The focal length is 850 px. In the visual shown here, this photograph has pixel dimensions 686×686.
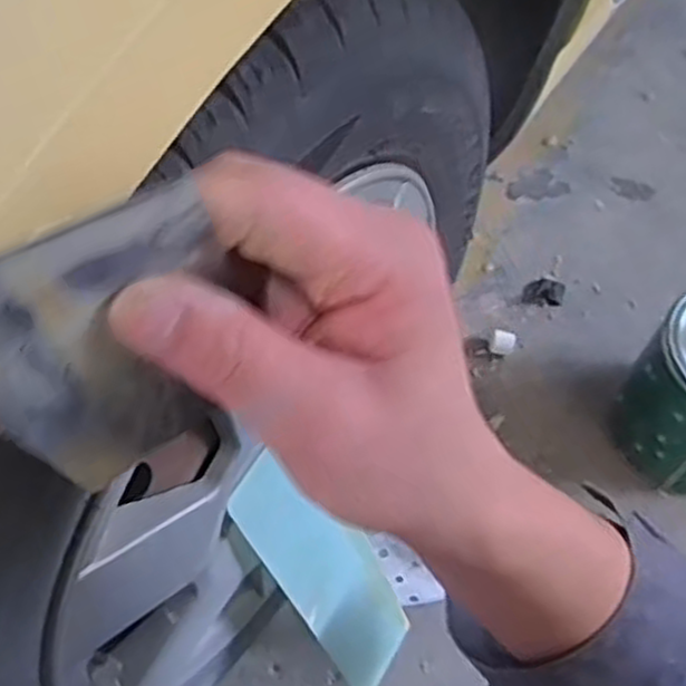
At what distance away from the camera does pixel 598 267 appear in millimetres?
1061

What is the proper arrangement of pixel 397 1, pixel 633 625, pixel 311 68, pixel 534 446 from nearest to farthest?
1. pixel 633 625
2. pixel 311 68
3. pixel 397 1
4. pixel 534 446

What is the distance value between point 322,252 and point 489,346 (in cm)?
79.9

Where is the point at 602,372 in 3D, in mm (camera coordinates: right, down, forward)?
(291, 36, 1001)

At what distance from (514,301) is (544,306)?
35mm

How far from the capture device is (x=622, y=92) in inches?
48.31

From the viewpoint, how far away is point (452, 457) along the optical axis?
0.24m

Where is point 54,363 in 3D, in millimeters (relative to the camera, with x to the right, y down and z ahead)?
(-72, 5, 206)

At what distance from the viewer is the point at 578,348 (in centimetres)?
100.8

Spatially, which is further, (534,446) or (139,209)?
(534,446)

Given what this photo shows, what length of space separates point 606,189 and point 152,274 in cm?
101.4

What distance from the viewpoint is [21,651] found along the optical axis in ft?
1.22

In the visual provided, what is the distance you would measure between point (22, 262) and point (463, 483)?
13.7 centimetres

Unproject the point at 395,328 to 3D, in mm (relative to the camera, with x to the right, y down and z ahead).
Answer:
(13, -3, 217)

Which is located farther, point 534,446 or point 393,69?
point 534,446

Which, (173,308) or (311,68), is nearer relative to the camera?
(173,308)

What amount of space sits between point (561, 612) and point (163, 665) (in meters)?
0.40

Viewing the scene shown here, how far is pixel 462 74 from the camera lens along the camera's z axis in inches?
19.84

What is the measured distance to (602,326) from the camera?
1.03 meters

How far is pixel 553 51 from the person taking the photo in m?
0.67

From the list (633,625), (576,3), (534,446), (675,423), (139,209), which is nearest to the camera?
(139,209)

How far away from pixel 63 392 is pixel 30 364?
0.02 m

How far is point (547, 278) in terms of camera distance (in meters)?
1.05
